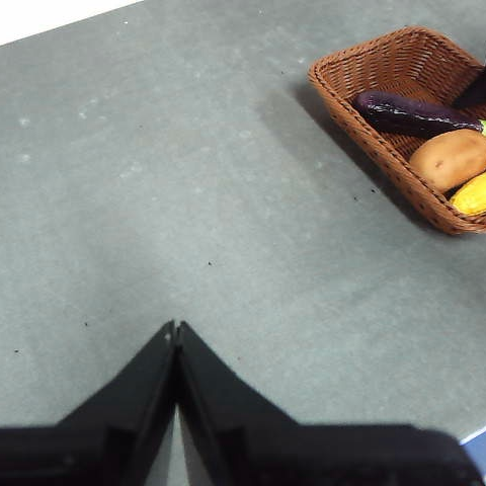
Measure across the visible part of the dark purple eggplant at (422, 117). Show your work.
True size: about 4.0 cm
Endpoints: (419, 137), (425, 102)
Size in pixels = sqrt((425 - 419)^2 + (137 - 102)^2) = 36 px
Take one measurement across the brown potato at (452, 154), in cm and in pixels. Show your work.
True size: about 5.7 cm
Endpoints: (441, 135), (467, 181)
Size in pixels = sqrt((467 - 441)^2 + (181 - 135)^2) = 53 px
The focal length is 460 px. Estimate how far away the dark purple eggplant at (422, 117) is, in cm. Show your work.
Distance from the camera = focal length * true size / size in pixels = 460 * 4.0 / 36 = 51.1 cm
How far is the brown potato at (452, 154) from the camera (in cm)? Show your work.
Distance from the camera = focal length * true size / size in pixels = 460 * 5.7 / 53 = 49.5 cm
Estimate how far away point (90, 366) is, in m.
0.447
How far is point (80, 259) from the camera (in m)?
0.513
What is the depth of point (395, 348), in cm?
43.6
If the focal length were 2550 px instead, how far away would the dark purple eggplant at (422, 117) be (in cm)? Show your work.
Distance from the camera = focal length * true size / size in pixels = 2550 * 4.0 / 36 = 283.3 cm
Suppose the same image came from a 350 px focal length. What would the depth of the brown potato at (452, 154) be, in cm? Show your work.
Distance from the camera = focal length * true size / size in pixels = 350 * 5.7 / 53 = 37.6 cm
